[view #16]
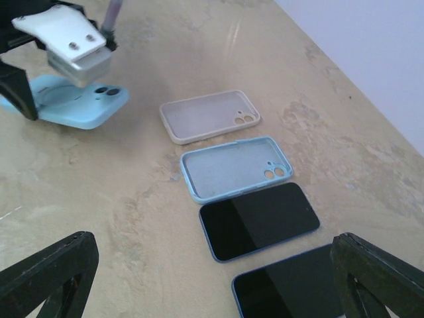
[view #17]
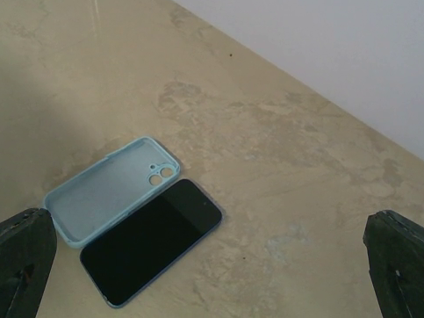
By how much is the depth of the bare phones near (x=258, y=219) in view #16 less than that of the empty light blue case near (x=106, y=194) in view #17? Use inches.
3.1 in
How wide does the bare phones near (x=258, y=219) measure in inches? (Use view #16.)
2.7 in
